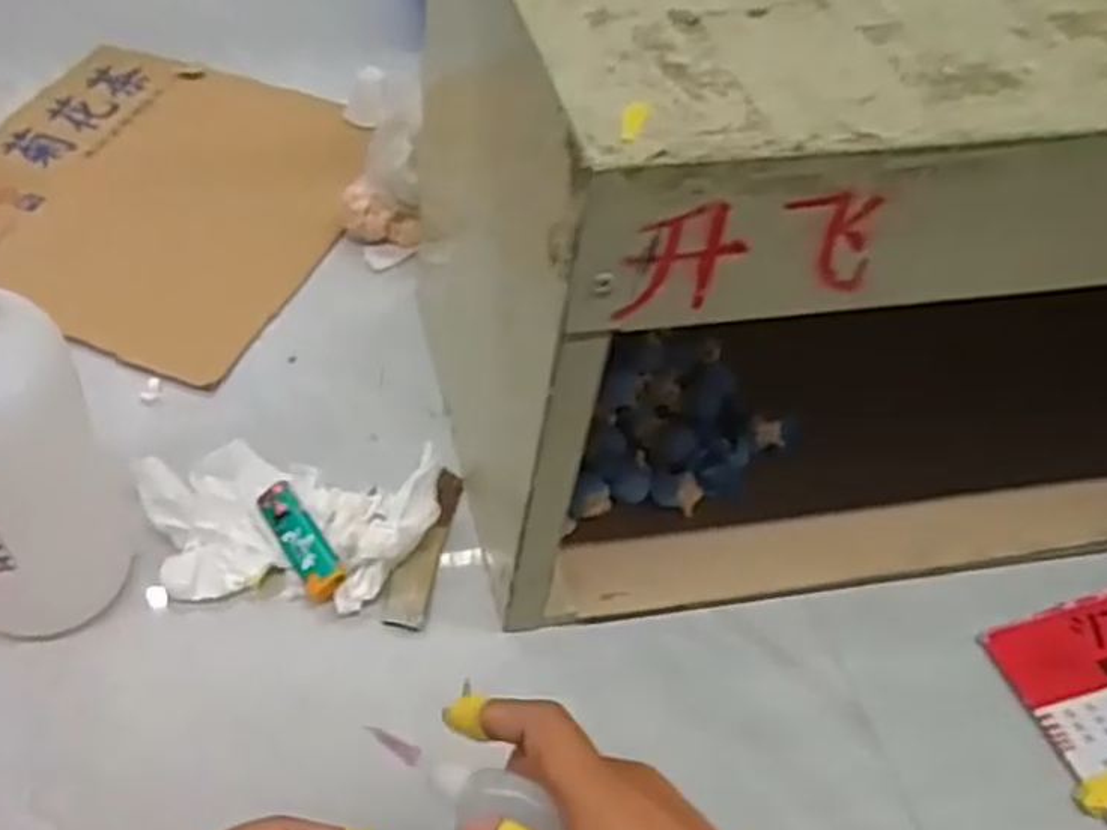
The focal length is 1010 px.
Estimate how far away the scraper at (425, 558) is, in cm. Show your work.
Opposite edges: (444, 467), (399, 628)
True size ≈ 9.6 cm
Size in pixels = √((444 − 399)² + (628 − 467)²) = 167 px
Depth = focal length × true size ÷ size in pixels = 1010 × 9.6 ÷ 167 = 58.1 cm
